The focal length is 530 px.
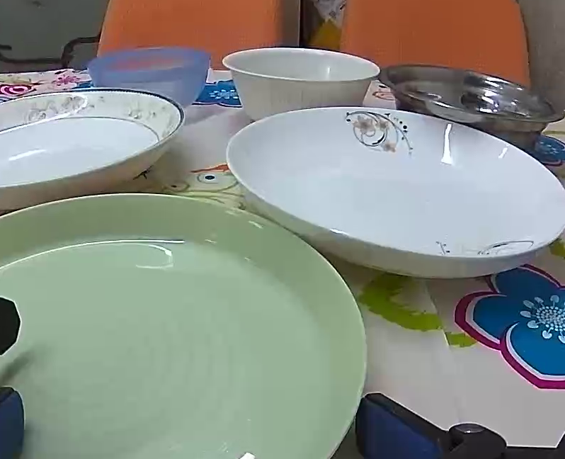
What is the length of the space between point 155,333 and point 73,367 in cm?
3.3

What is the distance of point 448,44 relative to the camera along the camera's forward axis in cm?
91.1

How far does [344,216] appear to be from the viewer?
0.899ft

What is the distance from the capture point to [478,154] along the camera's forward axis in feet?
1.022

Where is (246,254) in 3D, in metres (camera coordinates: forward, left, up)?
(0.222, 0.015, -0.010)

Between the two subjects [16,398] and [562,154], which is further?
[562,154]

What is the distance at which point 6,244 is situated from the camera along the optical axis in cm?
21.5

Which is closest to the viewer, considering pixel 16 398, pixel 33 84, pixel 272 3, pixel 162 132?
pixel 16 398

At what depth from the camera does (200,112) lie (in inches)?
16.51

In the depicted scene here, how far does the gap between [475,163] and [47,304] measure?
0.827 feet

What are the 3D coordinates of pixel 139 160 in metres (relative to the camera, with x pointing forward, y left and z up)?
(0.262, 0.072, 0.036)

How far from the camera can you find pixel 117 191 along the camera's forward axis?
286 millimetres

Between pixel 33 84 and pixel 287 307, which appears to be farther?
pixel 33 84

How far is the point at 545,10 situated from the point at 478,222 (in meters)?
1.107

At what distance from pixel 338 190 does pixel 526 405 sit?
0.168 meters

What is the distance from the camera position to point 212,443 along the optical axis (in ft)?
0.482

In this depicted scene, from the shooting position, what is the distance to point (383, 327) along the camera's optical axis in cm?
20.0

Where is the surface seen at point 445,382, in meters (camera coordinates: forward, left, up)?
(0.174, -0.059, -0.052)

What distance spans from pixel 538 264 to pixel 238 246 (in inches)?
5.97

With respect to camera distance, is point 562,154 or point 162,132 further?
point 562,154

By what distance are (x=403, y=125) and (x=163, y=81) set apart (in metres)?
0.176

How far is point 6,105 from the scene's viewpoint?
349 millimetres

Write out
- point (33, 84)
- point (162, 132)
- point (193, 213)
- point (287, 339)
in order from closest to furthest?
point (287, 339)
point (193, 213)
point (162, 132)
point (33, 84)
